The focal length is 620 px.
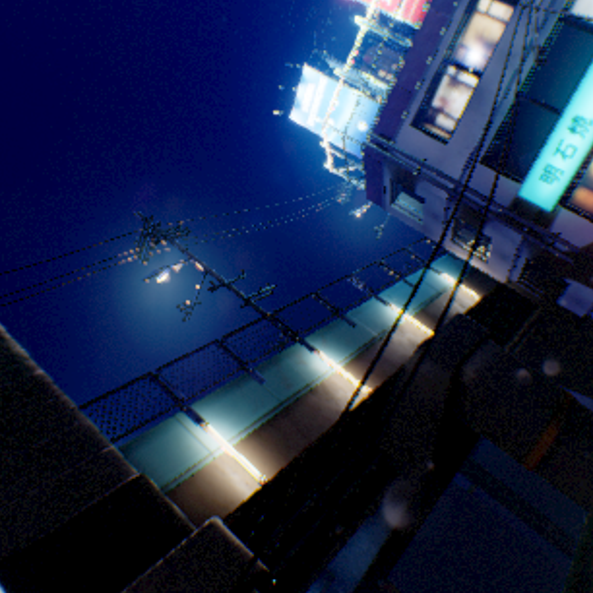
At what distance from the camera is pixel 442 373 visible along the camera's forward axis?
1988 centimetres

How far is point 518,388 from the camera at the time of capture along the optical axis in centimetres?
2042

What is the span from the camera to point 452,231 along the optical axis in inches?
996

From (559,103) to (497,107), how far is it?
79.0 inches

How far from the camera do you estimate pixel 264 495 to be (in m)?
15.2

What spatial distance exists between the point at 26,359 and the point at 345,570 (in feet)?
50.1

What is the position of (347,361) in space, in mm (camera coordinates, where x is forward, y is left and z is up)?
(19446, -1529, -1758)

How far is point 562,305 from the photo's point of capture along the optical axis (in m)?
24.1

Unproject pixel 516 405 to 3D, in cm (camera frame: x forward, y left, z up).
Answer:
(1967, -655, -303)

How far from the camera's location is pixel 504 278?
1000 inches

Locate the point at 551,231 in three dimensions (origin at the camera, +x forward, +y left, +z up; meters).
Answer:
(21.73, -8.78, 2.44)

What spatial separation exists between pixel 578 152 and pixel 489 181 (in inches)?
122

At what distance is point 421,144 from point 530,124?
3875mm

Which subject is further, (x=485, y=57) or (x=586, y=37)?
(x=485, y=57)

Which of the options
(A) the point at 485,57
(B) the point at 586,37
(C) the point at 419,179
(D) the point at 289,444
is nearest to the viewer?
(D) the point at 289,444

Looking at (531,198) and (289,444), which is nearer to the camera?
(289,444)

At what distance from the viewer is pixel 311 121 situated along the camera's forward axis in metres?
27.4

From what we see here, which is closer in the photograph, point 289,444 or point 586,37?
point 289,444

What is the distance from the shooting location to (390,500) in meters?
22.2

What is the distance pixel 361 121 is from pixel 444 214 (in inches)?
214

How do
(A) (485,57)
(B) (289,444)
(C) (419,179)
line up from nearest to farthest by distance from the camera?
(B) (289,444) < (A) (485,57) < (C) (419,179)

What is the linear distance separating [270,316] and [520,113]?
1152 centimetres

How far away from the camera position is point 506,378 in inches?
813
